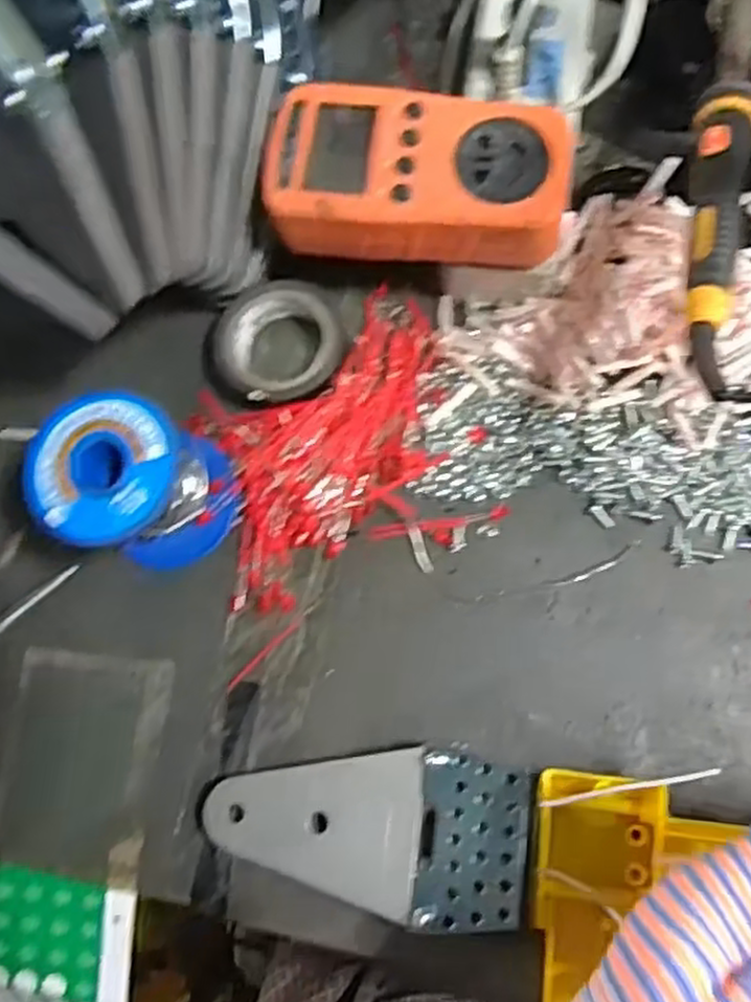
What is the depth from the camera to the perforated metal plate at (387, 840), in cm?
31.8
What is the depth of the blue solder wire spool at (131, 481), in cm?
33.3
